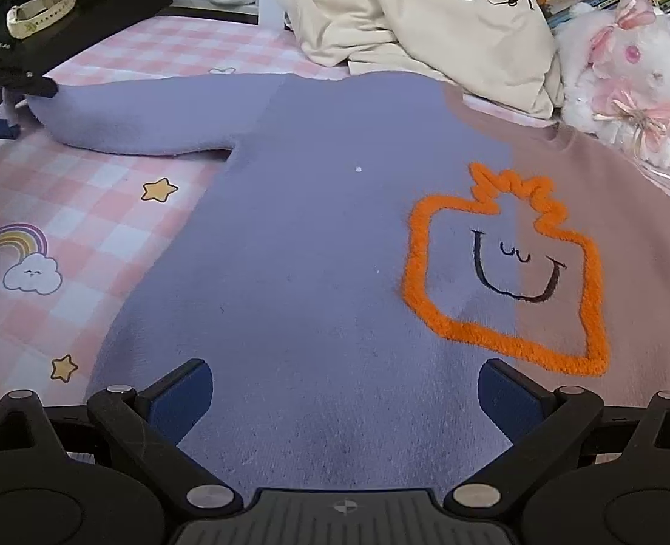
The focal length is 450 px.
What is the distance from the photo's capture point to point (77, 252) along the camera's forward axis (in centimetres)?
24.6

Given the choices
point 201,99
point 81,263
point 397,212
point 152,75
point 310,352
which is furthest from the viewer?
point 152,75

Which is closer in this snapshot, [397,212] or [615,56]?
[397,212]

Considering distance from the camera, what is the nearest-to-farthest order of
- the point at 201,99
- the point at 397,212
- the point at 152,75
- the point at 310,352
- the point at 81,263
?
the point at 310,352
the point at 81,263
the point at 397,212
the point at 201,99
the point at 152,75

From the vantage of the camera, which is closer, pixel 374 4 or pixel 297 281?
pixel 297 281

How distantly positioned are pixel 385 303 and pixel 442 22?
362 millimetres

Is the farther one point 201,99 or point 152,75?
point 152,75

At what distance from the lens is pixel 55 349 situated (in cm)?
20.2

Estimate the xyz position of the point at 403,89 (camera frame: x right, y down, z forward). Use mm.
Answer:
(63, -167, 388)

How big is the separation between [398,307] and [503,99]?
312mm

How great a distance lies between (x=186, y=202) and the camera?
0.935ft

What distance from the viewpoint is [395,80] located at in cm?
39.4

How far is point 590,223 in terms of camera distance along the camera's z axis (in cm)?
31.0

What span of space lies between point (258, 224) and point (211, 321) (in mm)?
72

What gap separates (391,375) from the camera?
21.0cm

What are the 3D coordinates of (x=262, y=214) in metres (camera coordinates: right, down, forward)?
(-0.044, -0.035, 0.271)

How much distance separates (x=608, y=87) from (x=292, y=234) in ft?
1.233

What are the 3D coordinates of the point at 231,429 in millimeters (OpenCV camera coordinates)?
(-45, 68, 184)

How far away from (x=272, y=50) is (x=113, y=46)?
0.200 meters

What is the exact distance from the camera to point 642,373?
222mm

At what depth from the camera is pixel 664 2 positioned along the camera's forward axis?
38.7 centimetres

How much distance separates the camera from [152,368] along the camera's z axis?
195 millimetres

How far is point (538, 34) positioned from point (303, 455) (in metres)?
0.480
